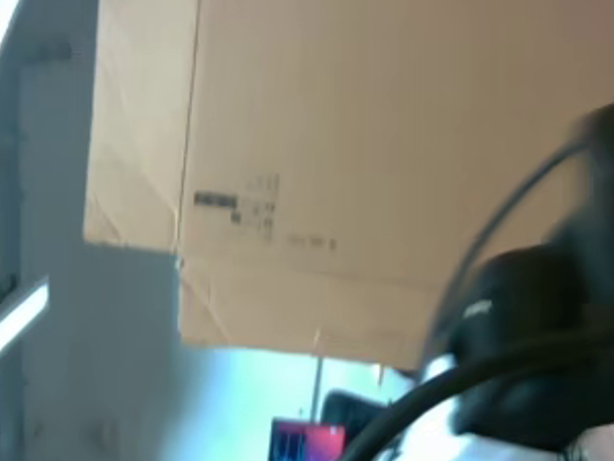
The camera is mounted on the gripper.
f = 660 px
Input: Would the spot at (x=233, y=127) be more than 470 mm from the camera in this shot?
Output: yes
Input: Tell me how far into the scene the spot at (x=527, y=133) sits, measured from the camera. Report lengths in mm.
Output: 1007 mm
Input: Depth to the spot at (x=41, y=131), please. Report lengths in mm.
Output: 3521 mm
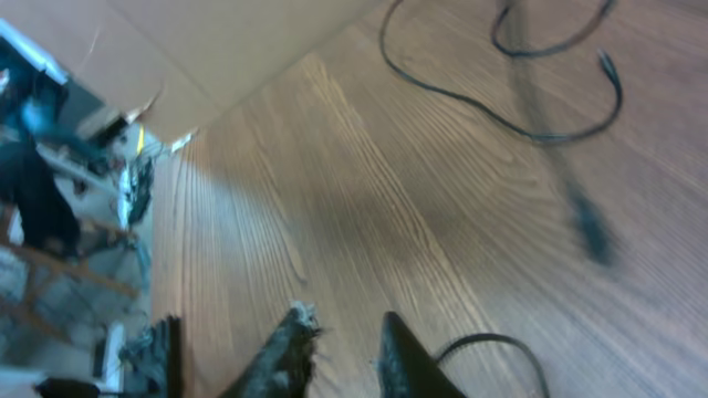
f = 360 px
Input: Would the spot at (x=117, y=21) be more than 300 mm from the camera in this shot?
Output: yes
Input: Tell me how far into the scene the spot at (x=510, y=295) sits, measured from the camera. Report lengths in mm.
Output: 333 mm
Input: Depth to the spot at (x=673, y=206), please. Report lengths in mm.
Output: 311 mm
